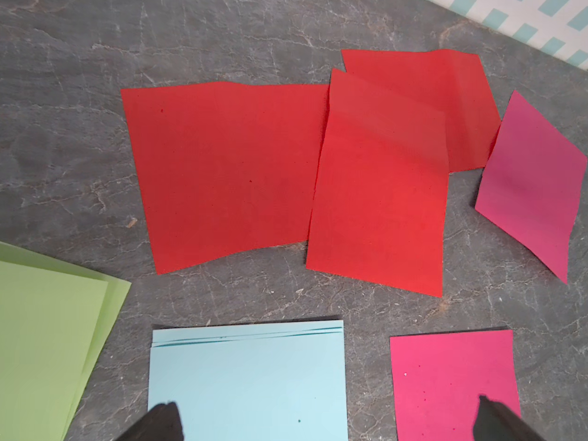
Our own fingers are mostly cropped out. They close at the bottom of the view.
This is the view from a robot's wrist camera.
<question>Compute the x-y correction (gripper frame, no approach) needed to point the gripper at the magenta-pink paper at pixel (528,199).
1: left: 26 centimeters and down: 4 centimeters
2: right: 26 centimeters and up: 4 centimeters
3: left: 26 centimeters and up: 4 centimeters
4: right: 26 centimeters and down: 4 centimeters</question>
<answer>4</answer>
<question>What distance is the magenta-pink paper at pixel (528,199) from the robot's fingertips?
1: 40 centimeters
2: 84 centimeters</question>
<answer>1</answer>
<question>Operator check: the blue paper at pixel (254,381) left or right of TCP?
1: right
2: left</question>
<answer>2</answer>
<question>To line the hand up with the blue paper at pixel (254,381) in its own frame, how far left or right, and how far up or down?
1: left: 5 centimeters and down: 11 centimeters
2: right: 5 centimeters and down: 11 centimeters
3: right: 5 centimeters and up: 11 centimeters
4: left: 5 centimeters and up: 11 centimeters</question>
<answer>1</answer>
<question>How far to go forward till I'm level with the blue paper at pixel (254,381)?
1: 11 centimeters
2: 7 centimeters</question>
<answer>1</answer>
